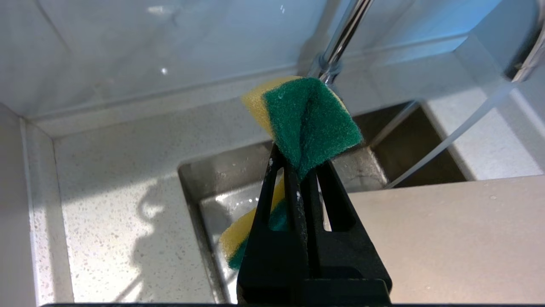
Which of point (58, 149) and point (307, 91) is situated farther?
point (58, 149)

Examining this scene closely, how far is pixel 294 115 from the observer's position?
9.5 centimetres

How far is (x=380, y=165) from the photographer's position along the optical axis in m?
0.75

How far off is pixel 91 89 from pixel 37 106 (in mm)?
73

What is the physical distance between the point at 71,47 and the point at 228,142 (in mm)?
243

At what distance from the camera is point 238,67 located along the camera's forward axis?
457 mm

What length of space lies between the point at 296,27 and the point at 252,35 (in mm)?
73

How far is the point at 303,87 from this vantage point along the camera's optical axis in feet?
0.32

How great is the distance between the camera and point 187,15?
0.35m

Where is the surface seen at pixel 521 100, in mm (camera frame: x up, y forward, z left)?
(114, 573, -512)

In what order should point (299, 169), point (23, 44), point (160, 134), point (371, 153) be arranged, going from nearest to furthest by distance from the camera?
point (299, 169)
point (23, 44)
point (160, 134)
point (371, 153)

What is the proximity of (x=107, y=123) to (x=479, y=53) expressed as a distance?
0.76 metres

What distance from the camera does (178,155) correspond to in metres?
0.45

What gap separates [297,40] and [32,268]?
467 millimetres

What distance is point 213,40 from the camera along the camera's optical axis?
1.291 feet

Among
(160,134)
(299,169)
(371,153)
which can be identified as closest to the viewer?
(299,169)

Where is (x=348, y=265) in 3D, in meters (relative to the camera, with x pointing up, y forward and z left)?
(-0.030, 0.076, -0.020)

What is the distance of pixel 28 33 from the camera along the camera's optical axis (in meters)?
0.30

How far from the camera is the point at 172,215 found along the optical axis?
41.0cm

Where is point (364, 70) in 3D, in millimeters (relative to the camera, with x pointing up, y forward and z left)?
(184, 599, -195)

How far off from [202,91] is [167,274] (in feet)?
0.93

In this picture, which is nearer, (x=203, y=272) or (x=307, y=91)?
(x=307, y=91)
